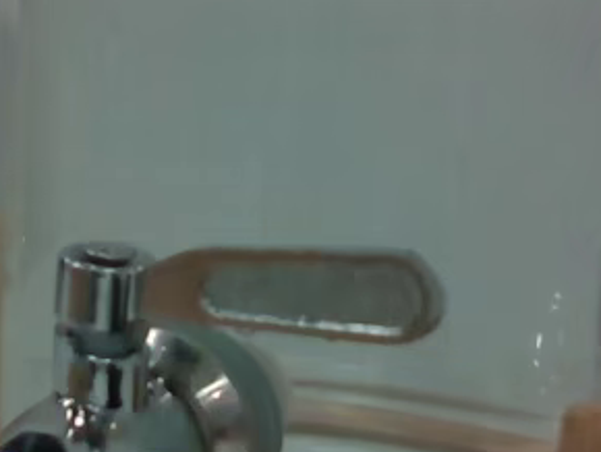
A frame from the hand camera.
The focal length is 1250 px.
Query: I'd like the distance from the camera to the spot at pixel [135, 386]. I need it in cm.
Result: about 17.5 cm
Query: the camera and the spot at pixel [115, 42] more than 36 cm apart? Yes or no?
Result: no
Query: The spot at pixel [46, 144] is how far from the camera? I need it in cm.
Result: about 21.2 cm
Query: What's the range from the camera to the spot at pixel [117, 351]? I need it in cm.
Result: about 17.1 cm
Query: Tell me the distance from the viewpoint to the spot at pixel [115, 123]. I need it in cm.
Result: about 20.2 cm
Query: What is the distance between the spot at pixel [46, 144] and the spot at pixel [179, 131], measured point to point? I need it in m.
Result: about 0.027 m
